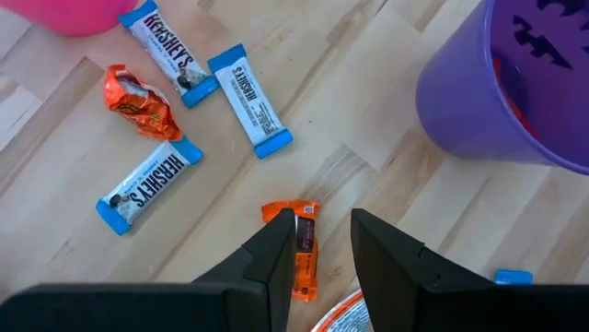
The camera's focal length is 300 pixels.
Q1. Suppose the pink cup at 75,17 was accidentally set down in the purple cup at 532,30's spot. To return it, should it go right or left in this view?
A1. left

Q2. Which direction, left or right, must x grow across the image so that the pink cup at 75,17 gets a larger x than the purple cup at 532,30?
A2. left

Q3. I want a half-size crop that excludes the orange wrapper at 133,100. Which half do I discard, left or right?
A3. left

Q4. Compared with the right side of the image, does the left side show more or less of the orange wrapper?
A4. more

